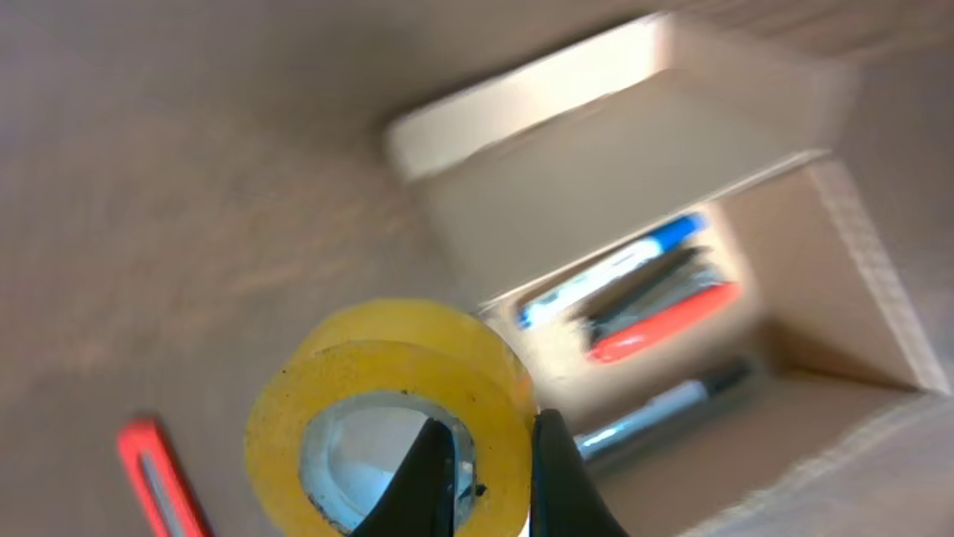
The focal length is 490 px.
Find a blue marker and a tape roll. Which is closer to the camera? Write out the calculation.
Blue marker: at (591, 275), depth ≈ 32.3 cm
Tape roll: at (406, 348), depth ≈ 7.9 cm
Compare the depths: 7.9 < 32.3
Closer to the camera: tape roll
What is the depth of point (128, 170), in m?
0.31
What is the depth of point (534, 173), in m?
0.29
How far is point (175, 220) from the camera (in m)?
0.31
